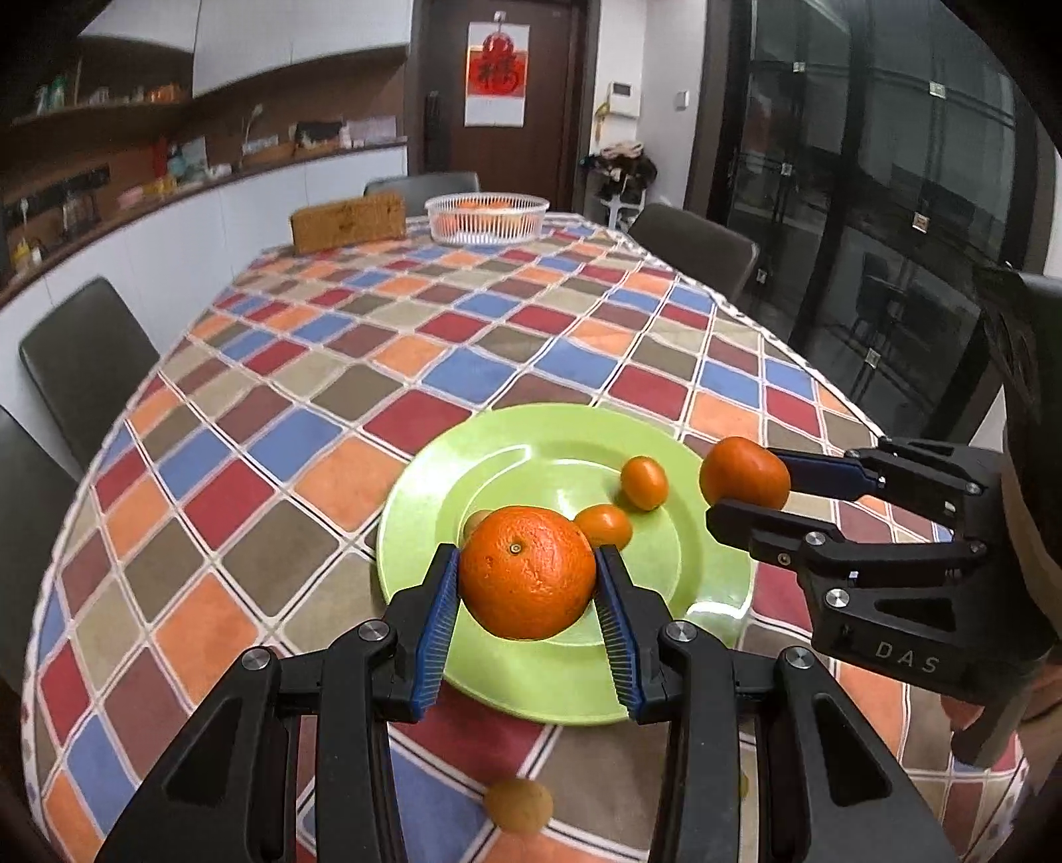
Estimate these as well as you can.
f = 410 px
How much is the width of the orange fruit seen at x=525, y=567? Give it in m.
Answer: approx. 0.038 m
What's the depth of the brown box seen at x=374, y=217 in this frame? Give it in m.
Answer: approx. 0.721 m
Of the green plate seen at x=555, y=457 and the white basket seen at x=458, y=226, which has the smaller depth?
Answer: the green plate
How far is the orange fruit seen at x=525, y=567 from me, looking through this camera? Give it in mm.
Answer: approx. 101 mm
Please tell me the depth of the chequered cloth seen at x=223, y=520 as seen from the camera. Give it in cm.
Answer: approx. 23.0 cm
